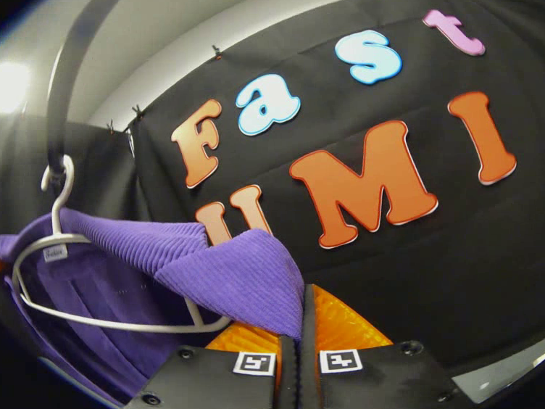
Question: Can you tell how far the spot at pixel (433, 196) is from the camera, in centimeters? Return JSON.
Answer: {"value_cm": 53.7}

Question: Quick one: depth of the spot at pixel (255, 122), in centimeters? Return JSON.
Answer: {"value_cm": 81.0}

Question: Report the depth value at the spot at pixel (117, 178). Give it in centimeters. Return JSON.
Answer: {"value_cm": 104.0}

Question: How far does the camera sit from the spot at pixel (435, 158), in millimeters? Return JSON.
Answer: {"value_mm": 528}

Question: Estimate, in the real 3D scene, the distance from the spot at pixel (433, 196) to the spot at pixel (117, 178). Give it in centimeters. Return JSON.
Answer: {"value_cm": 139.3}

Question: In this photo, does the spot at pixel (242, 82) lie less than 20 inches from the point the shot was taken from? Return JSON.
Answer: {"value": false}

